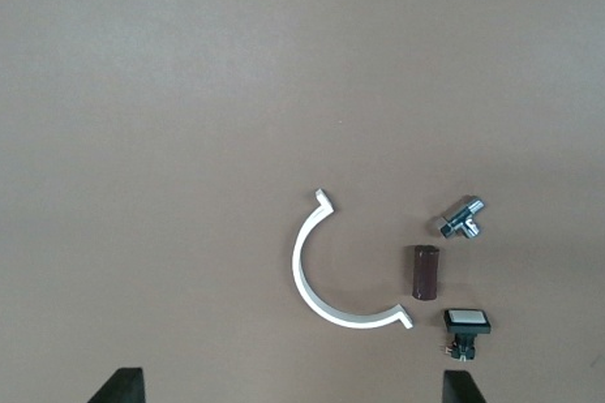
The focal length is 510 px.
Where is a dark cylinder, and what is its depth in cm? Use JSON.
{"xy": [427, 254], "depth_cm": 58.8}
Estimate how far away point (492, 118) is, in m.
0.576
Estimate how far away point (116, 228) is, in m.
0.626
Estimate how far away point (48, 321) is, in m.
0.657
